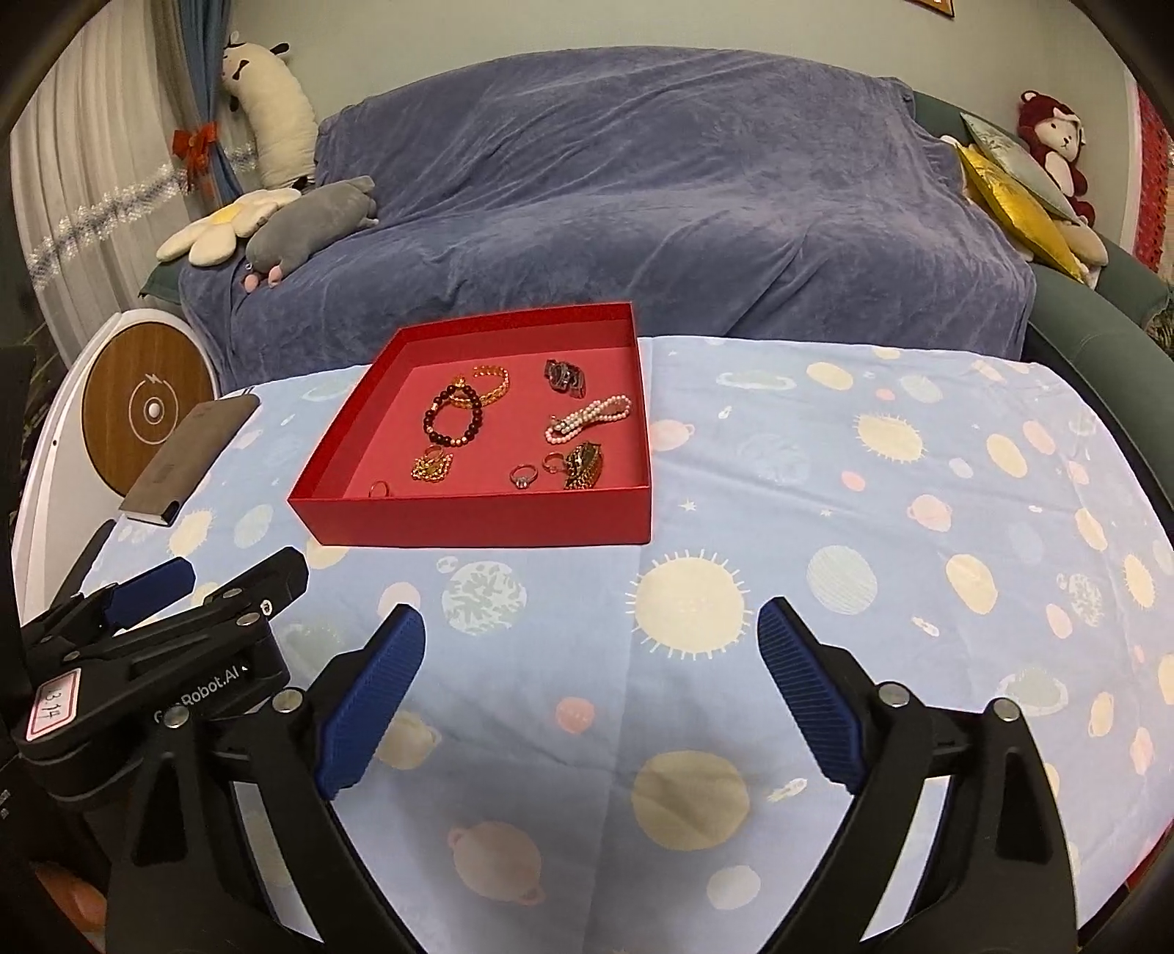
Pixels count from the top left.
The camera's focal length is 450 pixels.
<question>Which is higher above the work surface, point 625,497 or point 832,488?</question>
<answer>point 625,497</answer>
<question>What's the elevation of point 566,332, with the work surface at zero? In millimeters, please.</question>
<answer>21</answer>
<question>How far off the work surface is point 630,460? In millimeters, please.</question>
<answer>0</answer>
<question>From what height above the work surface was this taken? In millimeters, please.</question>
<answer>223</answer>
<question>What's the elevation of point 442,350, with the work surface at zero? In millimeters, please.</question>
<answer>16</answer>
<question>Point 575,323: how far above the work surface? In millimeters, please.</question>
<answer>29</answer>
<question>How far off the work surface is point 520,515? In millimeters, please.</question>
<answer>31</answer>
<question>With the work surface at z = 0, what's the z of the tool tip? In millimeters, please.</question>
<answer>106</answer>
